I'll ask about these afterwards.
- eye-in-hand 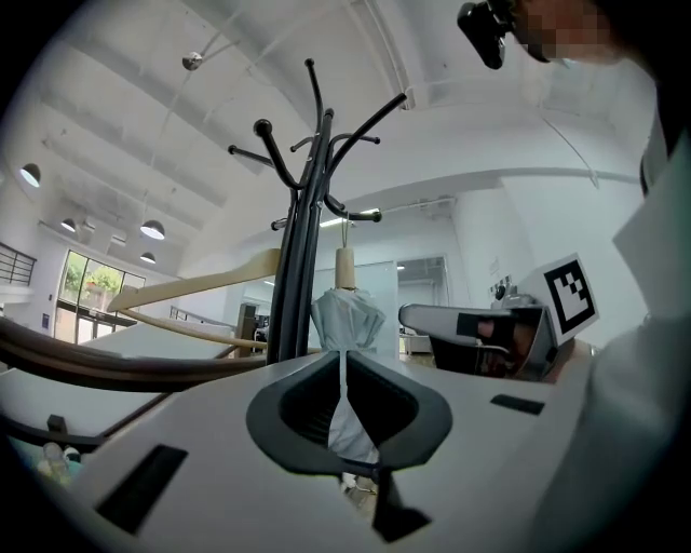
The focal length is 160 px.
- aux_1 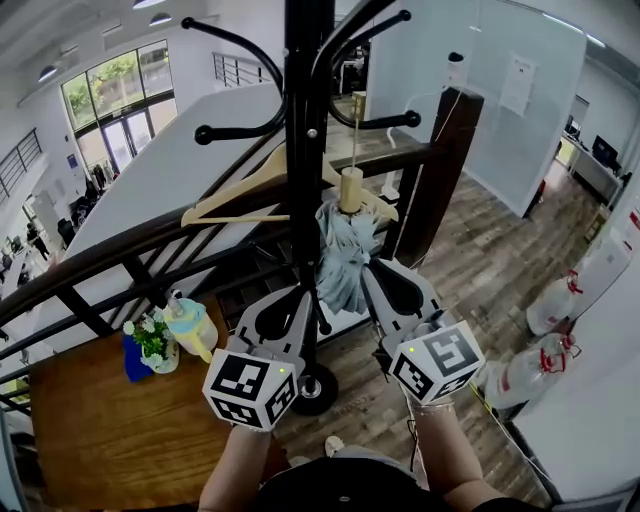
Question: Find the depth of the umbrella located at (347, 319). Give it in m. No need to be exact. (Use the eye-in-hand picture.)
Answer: 0.2 metres

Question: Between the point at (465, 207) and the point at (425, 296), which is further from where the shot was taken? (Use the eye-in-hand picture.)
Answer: the point at (425, 296)

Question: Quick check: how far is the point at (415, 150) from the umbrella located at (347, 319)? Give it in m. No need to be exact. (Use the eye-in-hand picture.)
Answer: 1.7 metres

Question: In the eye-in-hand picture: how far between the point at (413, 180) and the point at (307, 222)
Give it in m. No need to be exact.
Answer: 1.3 metres

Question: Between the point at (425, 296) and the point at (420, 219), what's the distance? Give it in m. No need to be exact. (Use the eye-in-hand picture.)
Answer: 1.7 metres

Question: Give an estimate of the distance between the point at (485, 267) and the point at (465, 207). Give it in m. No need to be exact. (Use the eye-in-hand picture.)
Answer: 0.9 metres

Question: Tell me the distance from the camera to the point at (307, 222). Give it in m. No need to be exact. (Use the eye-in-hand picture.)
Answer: 0.2 metres

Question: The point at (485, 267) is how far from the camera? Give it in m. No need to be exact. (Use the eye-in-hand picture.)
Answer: 1.4 metres

